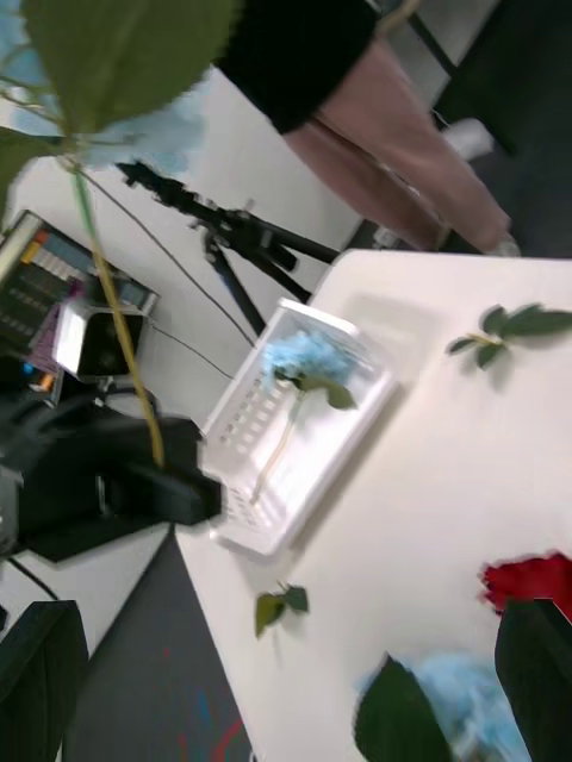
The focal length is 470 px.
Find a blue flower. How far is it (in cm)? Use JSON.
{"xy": [297, 355], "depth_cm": 75.3}
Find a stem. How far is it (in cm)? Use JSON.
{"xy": [294, 411], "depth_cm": 85.5}
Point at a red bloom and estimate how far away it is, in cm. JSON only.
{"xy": [553, 578], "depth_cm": 37.3}
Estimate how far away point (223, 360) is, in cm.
249.7
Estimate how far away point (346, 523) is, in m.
0.649
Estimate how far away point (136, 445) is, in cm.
26.0
